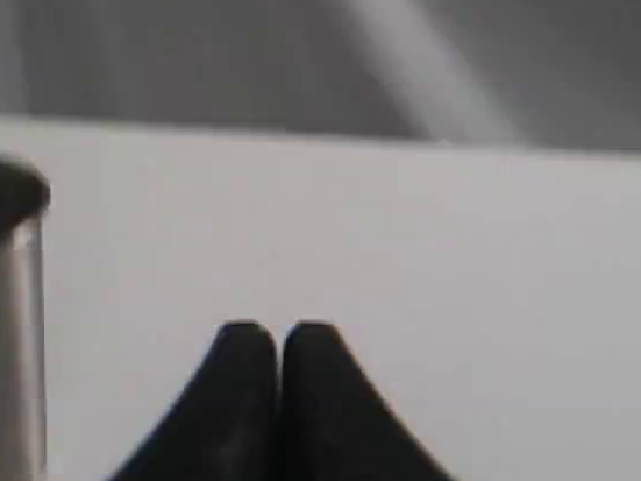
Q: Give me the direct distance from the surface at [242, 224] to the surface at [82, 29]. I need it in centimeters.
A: It comes to 96.9cm.
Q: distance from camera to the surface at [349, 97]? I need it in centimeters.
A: Estimated at 151.0cm.
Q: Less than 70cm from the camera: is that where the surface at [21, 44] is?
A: No
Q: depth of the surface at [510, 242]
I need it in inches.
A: Approximately 25.2in.
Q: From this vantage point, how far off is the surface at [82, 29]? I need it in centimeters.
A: Somewhere near 152.1cm.
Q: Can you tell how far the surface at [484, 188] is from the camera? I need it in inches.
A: Close to 27.4in.
